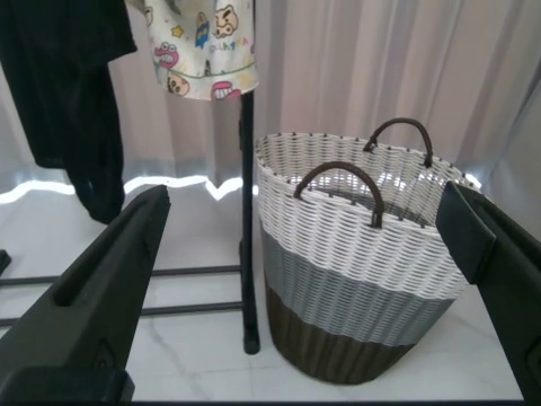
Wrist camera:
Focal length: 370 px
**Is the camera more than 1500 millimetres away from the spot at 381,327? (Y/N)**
N

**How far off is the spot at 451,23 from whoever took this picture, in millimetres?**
The depth is 1249 millimetres.

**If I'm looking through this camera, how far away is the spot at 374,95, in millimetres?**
The camera is 1377 millimetres from the spot at 374,95.

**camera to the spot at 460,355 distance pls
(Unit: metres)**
The camera is 0.871 metres from the spot at 460,355.

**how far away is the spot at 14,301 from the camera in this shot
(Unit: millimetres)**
Close to 958 millimetres.

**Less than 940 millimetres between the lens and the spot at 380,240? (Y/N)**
Y

